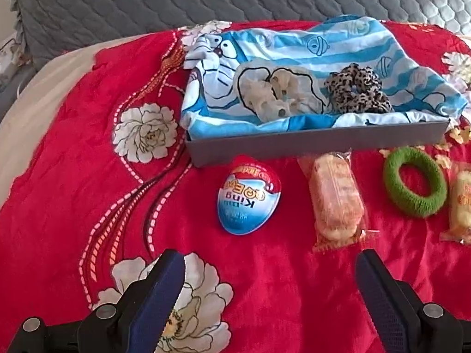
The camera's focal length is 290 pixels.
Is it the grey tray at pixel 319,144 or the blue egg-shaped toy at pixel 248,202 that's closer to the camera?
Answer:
the blue egg-shaped toy
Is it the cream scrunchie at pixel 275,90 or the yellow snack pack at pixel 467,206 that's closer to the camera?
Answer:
the yellow snack pack
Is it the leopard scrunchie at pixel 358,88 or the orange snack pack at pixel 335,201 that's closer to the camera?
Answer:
the orange snack pack
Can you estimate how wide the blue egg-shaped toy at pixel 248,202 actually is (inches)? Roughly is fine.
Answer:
around 2 in
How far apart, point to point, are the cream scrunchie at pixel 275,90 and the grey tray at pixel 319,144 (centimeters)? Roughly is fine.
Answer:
around 9 cm
